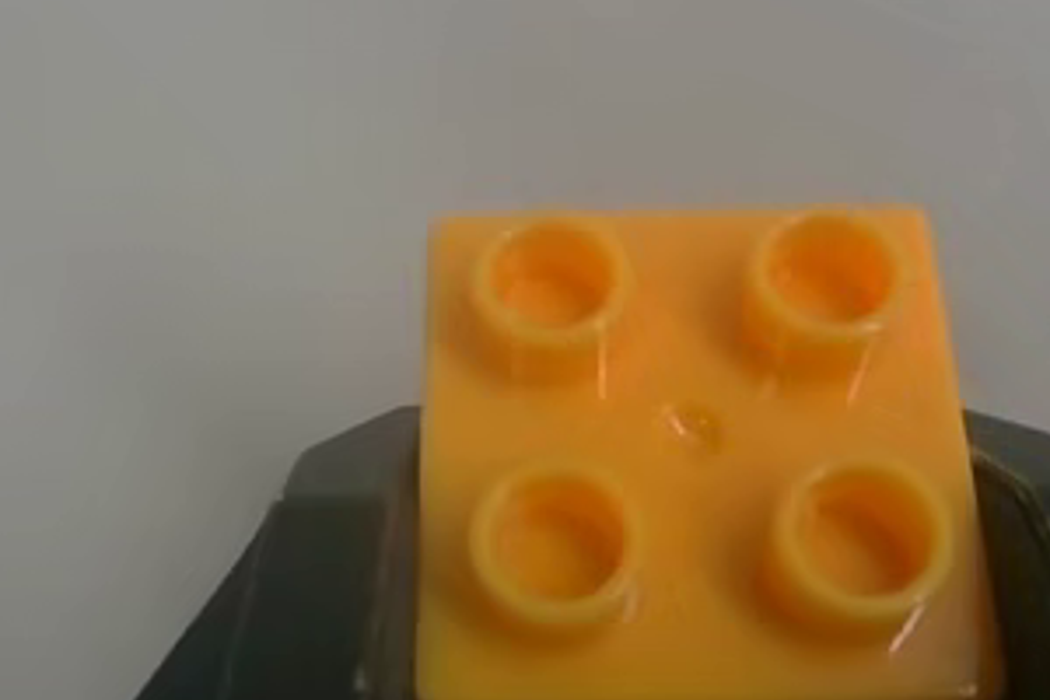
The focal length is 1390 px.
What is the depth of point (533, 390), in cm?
8.4
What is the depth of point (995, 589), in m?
0.077
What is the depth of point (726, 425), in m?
0.082
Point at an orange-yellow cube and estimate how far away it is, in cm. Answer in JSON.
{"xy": [701, 561], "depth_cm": 7.8}
